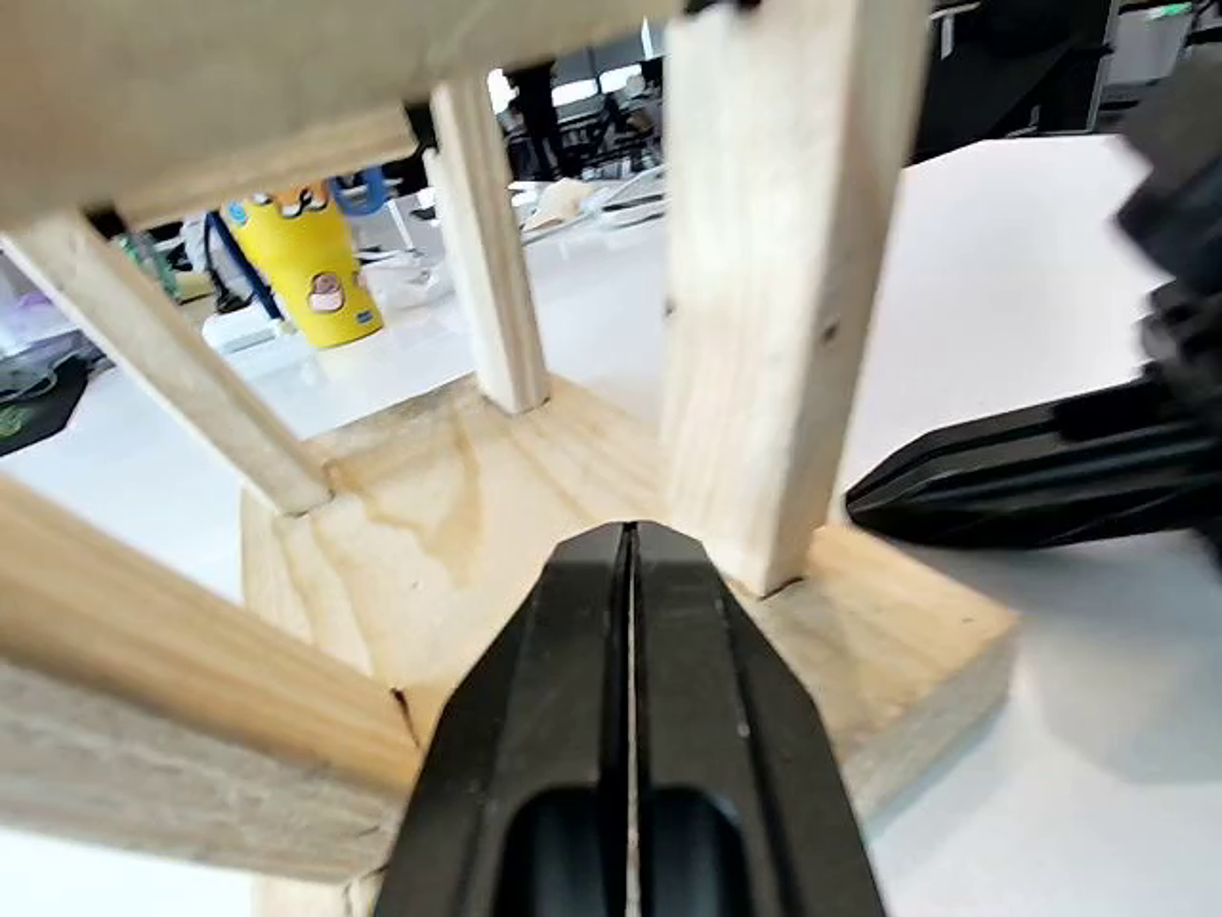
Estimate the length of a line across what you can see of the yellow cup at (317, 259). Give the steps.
Physical size: about 7.3 cm
Edges: (269, 284), (349, 243)
Size in the image = sqrt((349 - 269)^2 + (284 - 243)^2) = 90 px
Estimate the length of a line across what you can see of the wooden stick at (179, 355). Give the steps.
Physical size: about 2.2 cm
Edges: (149, 389), (199, 334)
Size in the image = sqrt((199 - 149)^2 + (389 - 334)^2) = 74 px
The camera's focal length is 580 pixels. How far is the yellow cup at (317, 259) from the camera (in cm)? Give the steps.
Distance = focal length * physical size / size in the image = 580 * 7.3 / 90 = 47.0 cm
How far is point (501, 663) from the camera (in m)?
0.07
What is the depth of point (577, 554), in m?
0.08
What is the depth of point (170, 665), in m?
0.07
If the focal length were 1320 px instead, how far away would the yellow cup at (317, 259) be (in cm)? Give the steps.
Distance = focal length * physical size / size in the image = 1320 * 7.3 / 90 = 107.1 cm
